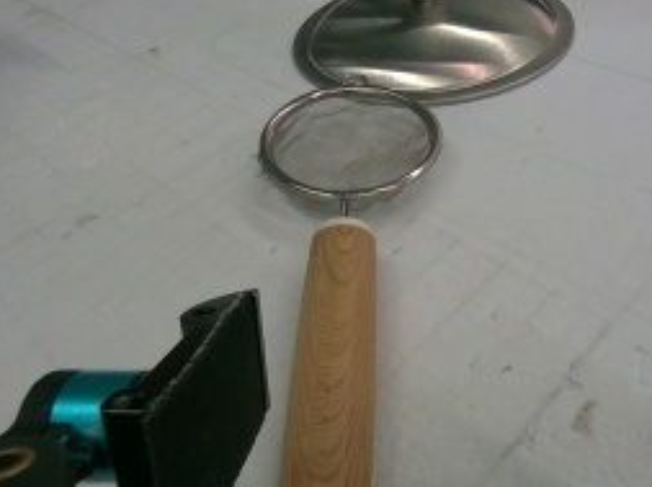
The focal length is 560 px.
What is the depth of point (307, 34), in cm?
30.3
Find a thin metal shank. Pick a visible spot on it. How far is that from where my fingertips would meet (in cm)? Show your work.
Where the fingertips would meet: at (455, 333), depth ≈ 11.2 cm
Thin metal shank: at (331, 197), depth ≈ 20.3 cm
Forward = object depth - fingertip depth = 20.3 - 11.2 = 9.1 cm
Right of the fingertips ≈ -3.8 cm
Down from the fingertips ≈ -4.4 cm
Straight-line distance = √(forward² + right² + down²) = √(9.1² + (-3.8)² + (-4.4)²) = 10.8 cm
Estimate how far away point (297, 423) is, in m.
0.135
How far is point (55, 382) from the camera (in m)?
0.073
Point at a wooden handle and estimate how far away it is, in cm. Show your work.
Location: (331, 413)
Edges: (289, 413), (371, 419)
Span in the image = √((371 - 289)² + (419 - 413)²) = 82 px
Physical span ≈ 2.0 cm
Distance from the camera = focal length · physical span / span in the image = 560 · 2.0 / 82 = 13.7 cm
